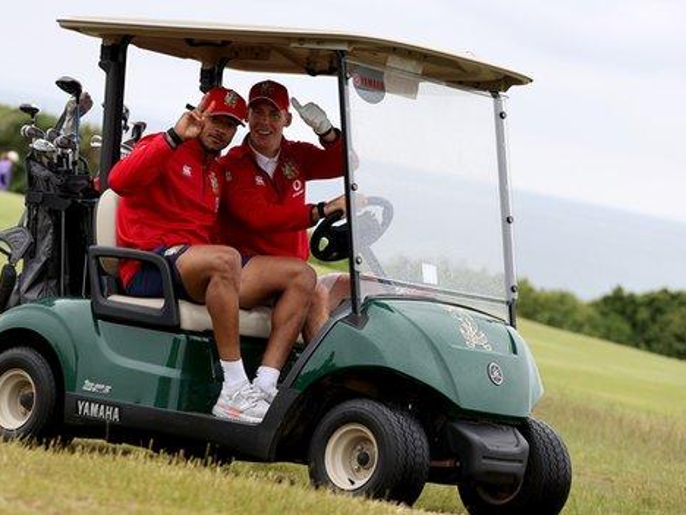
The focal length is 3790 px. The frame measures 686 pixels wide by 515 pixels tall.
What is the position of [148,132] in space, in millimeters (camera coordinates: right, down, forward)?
(-919, -590, 17913)

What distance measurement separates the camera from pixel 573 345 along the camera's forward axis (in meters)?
58.4

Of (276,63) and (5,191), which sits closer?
(276,63)

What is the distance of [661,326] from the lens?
69883mm

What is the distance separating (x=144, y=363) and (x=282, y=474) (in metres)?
2.13

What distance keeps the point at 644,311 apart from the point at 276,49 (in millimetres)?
52742

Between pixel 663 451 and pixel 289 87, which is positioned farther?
pixel 663 451

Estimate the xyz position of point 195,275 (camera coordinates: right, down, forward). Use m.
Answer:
(-0.65, 0.08, 16.79)

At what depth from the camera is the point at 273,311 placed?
54.8ft

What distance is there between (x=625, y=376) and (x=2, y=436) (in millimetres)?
34220

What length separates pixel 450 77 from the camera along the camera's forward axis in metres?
17.8

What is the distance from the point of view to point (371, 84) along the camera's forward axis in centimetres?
1675

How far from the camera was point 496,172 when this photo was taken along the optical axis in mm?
17806

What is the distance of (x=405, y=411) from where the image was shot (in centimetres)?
1607

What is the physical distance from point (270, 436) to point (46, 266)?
2.69 metres

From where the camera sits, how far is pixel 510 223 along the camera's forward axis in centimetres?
1774

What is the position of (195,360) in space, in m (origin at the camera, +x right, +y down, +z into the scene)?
(-0.66, 0.46, 17.01)

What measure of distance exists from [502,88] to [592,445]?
13006 mm

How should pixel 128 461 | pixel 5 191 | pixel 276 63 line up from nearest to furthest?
pixel 128 461
pixel 276 63
pixel 5 191

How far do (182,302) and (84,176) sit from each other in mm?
2120

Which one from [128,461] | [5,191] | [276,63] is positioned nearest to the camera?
[128,461]

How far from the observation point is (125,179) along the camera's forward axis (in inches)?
669

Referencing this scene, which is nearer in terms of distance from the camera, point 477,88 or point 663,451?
point 477,88
